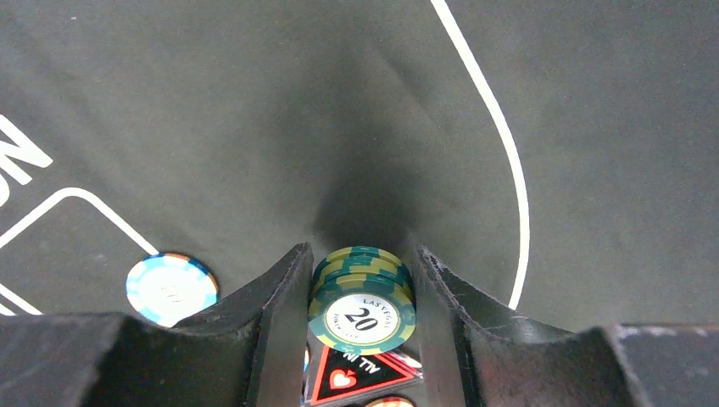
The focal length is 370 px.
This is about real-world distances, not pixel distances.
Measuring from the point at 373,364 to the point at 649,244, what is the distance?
0.144 m

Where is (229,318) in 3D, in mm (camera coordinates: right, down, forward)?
(-28, 23, 76)

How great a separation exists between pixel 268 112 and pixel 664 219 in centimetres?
18.0

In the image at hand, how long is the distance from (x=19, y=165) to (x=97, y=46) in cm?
5.9

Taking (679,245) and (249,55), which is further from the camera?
(679,245)

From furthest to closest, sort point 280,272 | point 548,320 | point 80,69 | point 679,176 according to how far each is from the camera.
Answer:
1. point 548,320
2. point 679,176
3. point 80,69
4. point 280,272

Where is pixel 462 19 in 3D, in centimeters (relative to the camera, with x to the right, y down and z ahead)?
(3.3, -6.5, 12.7)

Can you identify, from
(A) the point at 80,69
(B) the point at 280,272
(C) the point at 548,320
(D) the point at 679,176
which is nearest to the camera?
(B) the point at 280,272

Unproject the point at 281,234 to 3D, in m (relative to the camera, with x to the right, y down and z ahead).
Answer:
(-0.036, 0.011, 0.159)

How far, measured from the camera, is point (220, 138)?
0.140 metres

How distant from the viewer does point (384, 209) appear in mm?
156

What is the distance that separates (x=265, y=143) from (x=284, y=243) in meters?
0.045

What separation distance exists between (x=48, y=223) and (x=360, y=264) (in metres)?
0.132

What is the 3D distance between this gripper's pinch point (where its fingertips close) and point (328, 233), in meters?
0.024

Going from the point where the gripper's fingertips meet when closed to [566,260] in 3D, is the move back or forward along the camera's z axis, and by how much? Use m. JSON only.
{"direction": "forward", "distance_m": 0.025}

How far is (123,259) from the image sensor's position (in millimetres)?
160

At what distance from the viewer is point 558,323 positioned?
190mm

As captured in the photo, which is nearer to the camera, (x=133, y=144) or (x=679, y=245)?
(x=133, y=144)

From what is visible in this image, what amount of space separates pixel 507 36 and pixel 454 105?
29mm

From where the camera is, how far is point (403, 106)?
0.454 feet

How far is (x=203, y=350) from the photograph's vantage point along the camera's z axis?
0.039m

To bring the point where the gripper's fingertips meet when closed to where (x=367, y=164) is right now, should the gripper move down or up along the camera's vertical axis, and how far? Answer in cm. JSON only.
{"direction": "up", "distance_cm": 4.4}

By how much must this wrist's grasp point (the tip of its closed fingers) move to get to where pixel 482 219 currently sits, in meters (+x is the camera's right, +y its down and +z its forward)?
(0.053, -0.021, 0.013)

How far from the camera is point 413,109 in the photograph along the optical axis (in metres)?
0.139

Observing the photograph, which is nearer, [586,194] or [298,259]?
[298,259]

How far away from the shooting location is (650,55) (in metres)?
0.135

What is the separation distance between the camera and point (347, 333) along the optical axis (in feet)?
0.453
